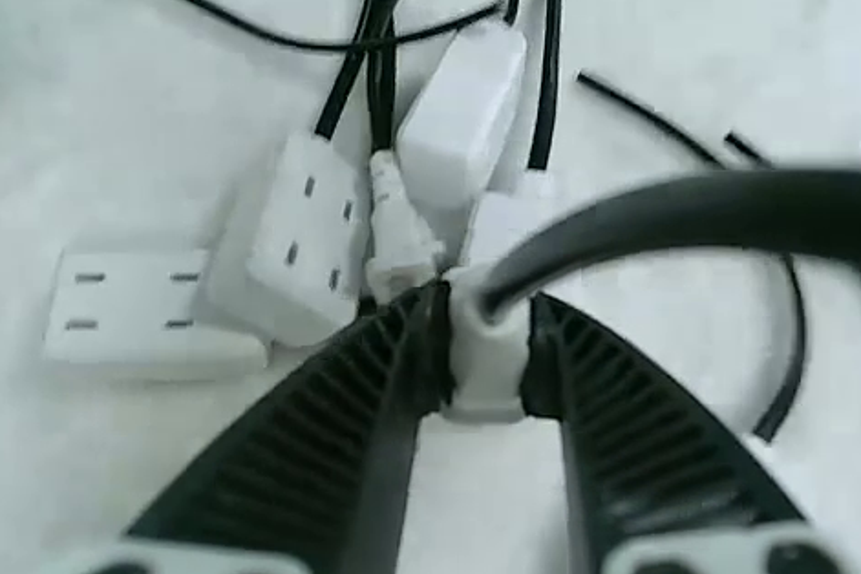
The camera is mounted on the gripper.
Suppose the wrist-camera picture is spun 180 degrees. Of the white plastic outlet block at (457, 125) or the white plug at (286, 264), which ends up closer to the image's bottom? the white plastic outlet block
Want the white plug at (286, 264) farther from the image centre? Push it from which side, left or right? right
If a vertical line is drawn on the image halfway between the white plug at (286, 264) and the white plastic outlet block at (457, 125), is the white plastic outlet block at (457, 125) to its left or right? right
